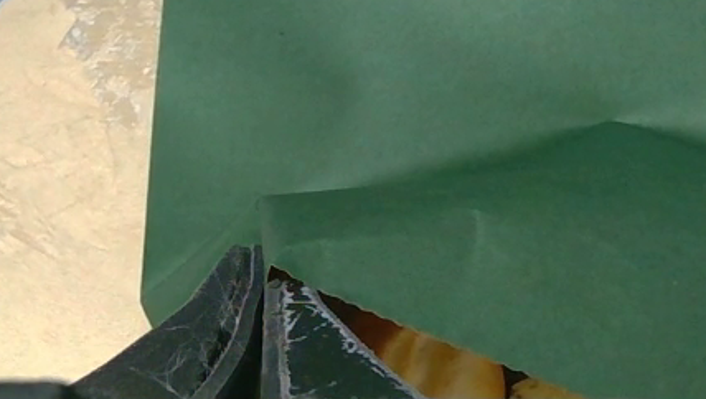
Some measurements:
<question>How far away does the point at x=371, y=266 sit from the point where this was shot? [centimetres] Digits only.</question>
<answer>17.4</answer>
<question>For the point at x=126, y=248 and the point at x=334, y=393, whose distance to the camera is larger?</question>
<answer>point at x=126, y=248</answer>
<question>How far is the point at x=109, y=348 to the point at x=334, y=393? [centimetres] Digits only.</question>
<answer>23.6</answer>
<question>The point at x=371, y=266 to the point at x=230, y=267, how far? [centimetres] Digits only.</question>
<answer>5.5</answer>
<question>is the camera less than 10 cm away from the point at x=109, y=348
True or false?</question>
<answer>false</answer>
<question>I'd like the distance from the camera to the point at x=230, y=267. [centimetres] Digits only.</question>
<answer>12.6</answer>
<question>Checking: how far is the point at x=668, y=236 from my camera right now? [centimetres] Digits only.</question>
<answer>17.2</answer>
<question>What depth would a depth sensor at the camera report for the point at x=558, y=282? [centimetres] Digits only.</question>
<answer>16.9</answer>
